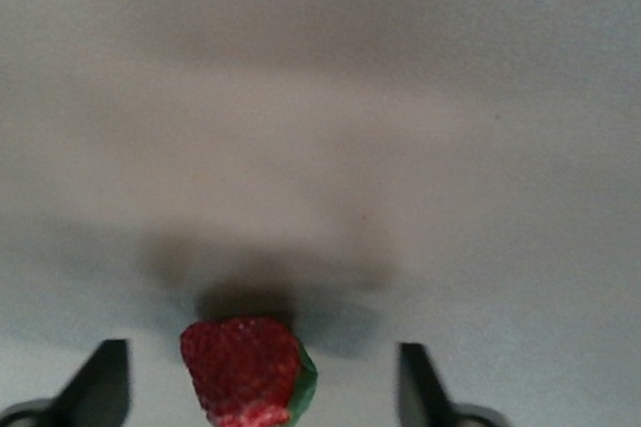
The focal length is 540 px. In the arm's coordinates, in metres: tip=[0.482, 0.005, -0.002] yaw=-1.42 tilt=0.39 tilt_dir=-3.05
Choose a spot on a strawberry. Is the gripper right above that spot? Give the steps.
Strawberry: pixel (254, 374)
Going straight down, the gripper lands at: (267, 360)
Gap right in the picture ≈ -0.002 m
Gap up in the picture ≈ 0.016 m (measured parallel to the ground, though from here the point appears below the landing spot)
Picture right, in the arm's axes = (cos(yaw), sin(yaw)) = (cos(-1.42), sin(-1.42)) = (0.150, -0.989)
Picture up, in the arm's axes = (-sin(yaw), cos(yaw)) = (0.989, 0.150)
Move = gap right × picture right + gap up × picture up = -0.002 × (0.150, -0.989) + 0.016 × (0.989, 0.150) = (0.016, 0.004) m
Goal = tip + move = (0.482, 0.005) + (0.016, 0.004) = (0.498, 0.009) m
Distance to move = √(0.016² + 0.004²) = 0.016 m
Lined up (within 0.02 m)? 0.016 < 0.02, so yes
